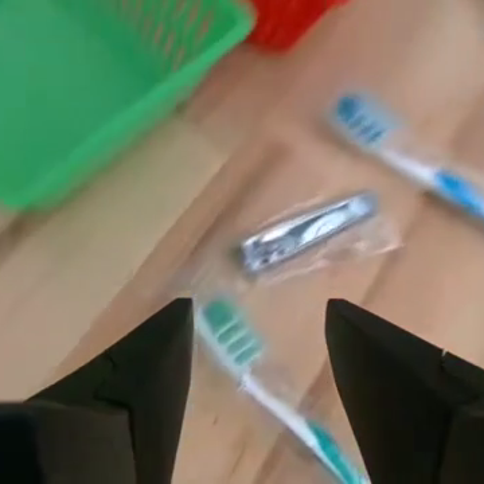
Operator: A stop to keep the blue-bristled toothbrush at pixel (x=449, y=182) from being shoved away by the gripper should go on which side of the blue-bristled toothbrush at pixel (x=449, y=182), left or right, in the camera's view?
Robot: right
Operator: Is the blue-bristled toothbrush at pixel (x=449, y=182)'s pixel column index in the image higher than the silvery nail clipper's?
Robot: yes
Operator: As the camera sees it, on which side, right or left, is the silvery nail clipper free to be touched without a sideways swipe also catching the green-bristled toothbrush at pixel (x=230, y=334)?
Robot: right
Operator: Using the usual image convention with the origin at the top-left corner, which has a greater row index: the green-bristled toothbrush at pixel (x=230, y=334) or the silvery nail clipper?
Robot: the green-bristled toothbrush
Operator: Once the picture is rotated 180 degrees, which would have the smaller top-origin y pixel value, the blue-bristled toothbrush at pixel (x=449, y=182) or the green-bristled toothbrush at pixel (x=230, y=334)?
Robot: the green-bristled toothbrush
